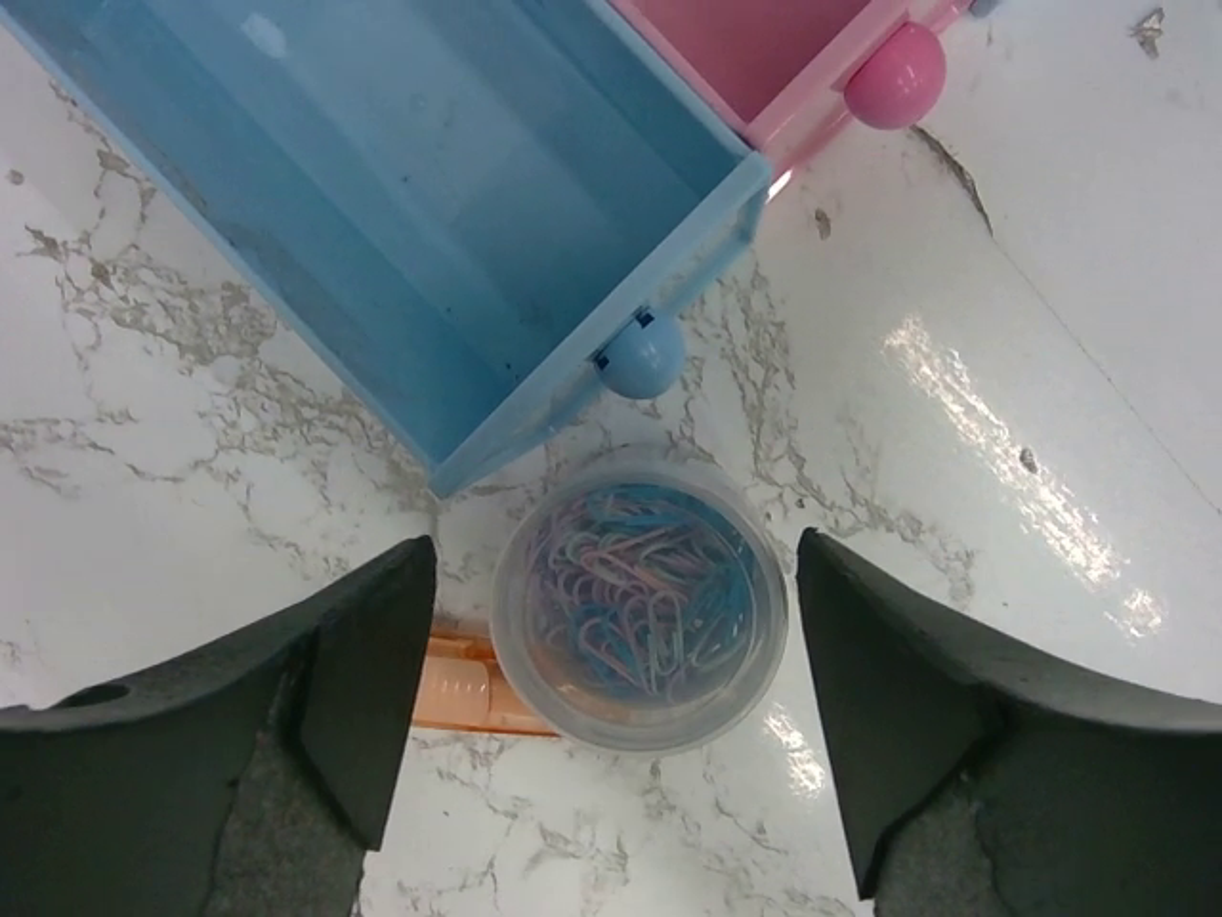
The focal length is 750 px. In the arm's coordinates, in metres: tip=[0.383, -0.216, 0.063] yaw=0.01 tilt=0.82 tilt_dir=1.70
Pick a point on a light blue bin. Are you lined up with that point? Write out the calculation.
Light blue bin: pixel (461, 186)
Going straight down, the gripper lands at: (622, 543)
Gap right in the picture ≈ -0.044 m
Gap up in the picture ≈ 0.085 m
Picture right, in the arm's axes = (cos(yaw), sin(yaw)) = (cos(0.01), sin(0.01)) = (1.000, 0.010)
Picture up, in the arm's axes = (-sin(yaw), cos(yaw)) = (-0.010, 1.000)
Move = gap right × picture right + gap up × picture up = -0.044 × (1.000, 0.010) + 0.085 × (-0.010, 1.000) = (-0.045, 0.085) m
Target = tip + move = (0.383, -0.216) + (-0.045, 0.085) = (0.338, -0.131) m
Length of the move = √((-0.045)² + 0.085²) = 0.096 m
Lined up (within 0.02 m)? 0.096 ≥ 0.02, so no
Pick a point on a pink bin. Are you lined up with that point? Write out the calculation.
Pink bin: pixel (753, 52)
Going straight down, the gripper lands at: (622, 543)
Gap right in the picture ≈ 0.028 m
Gap up in the picture ≈ 0.115 m
Picture right, in the arm's axes = (cos(yaw), sin(yaw)) = (cos(0.01), sin(0.01)) = (1.000, 0.010)
Picture up, in the arm's axes = (-sin(yaw), cos(yaw)) = (-0.010, 1.000)
Move = gap right × picture right + gap up × picture up = 0.028 × (1.000, 0.010) + 0.115 × (-0.010, 1.000) = (0.027, 0.115) m
Target = tip + move = (0.383, -0.216) + (0.027, 0.115) = (0.410, -0.101) m
Length of the move = √(0.027² + 0.115²) = 0.118 m
Lined up (within 0.02 m)? 0.118 ≥ 0.02, so no
